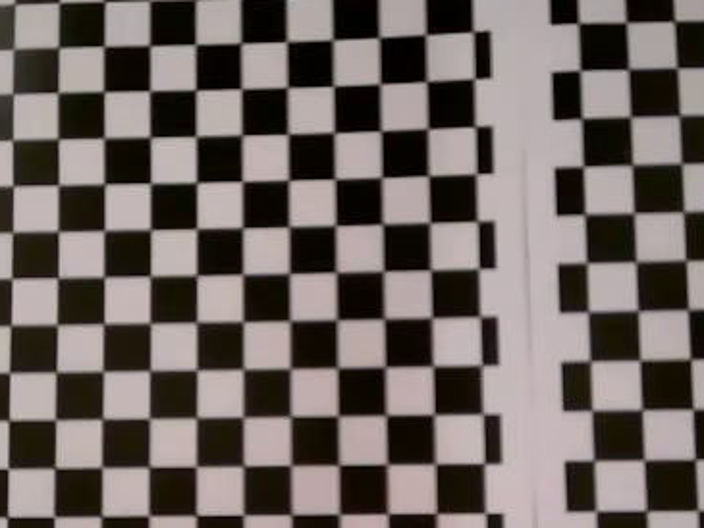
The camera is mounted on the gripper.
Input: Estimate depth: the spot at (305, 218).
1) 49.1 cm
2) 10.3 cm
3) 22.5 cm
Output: 2
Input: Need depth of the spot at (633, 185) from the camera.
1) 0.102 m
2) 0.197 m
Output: 1
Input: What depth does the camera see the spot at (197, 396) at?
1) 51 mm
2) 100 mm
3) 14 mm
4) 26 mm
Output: 2
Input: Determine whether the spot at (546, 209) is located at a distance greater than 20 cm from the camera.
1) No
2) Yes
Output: 1
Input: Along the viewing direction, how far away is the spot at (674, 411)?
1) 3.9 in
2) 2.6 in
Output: 1
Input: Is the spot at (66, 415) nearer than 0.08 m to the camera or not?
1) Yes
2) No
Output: 2
